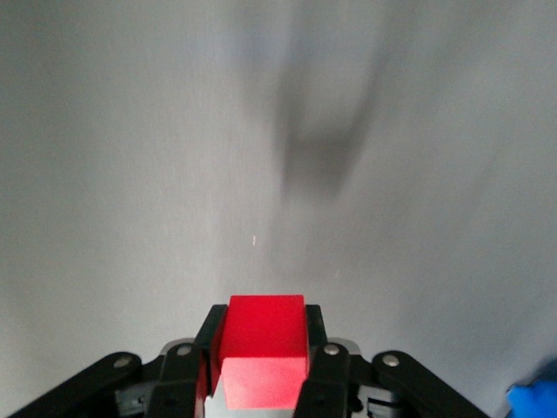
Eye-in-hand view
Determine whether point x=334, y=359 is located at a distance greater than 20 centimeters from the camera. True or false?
False.
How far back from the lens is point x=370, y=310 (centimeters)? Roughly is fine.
Around 27 centimeters.
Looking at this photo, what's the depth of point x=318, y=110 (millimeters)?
Around 190 millimeters.
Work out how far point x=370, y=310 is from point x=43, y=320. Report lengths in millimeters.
Around 271 millimeters.
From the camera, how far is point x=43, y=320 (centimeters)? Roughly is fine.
Around 28 centimeters.
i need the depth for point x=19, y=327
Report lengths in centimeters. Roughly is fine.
Around 28 centimeters.
